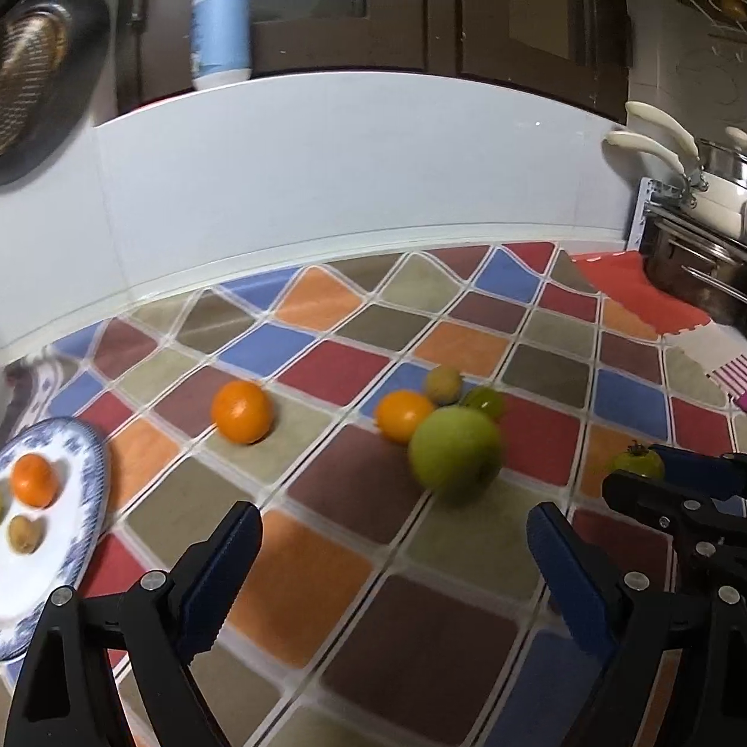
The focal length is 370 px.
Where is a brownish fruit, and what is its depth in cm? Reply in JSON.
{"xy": [442, 383], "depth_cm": 23.7}
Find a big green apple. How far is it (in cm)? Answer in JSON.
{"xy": [454, 452], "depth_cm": 16.9}
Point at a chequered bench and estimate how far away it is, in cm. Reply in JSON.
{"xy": [339, 574], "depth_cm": 16.3}
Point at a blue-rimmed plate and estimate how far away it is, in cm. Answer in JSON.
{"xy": [91, 472], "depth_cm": 18.5}
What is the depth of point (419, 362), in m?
0.287
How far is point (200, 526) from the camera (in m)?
0.177
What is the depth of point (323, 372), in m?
0.279
